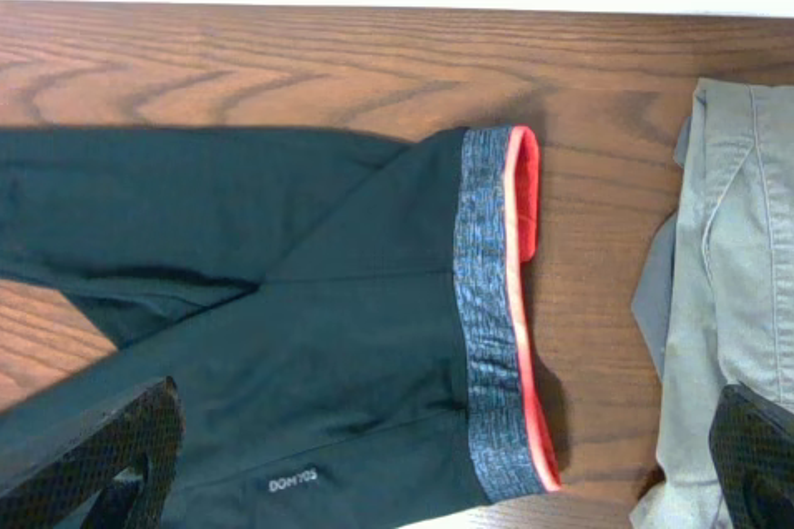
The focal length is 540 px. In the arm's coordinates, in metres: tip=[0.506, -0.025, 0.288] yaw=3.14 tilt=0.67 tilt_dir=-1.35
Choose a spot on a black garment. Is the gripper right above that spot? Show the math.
Black garment: pixel (279, 260)
Going straight down, the gripper lands at: (520, 368)
Offset right in the picture ≈ -0.187 m
Offset up in the picture ≈ 0.081 m
Picture right, in the arm's axes = (cos(yaw), sin(yaw)) = (cos(3.14), sin(3.14)) = (-1.000, 0.002)
Picture up, in the arm's axes = (-sin(yaw), cos(yaw)) = (-0.002, -1.000)
Move = offset right × picture right + offset up × picture up = -0.187 × (-1.000, 0.002) + 0.081 × (-0.002, -1.000) = (0.187, -0.081) m
New position = tip + move = (0.506, -0.025) + (0.187, -0.081) = (0.693, -0.106) m
Length of the move = √(0.187² + (-0.081)²) = 0.204 m
Lined up (within 0.02 m)? 0.204 ≥ 0.02, so no
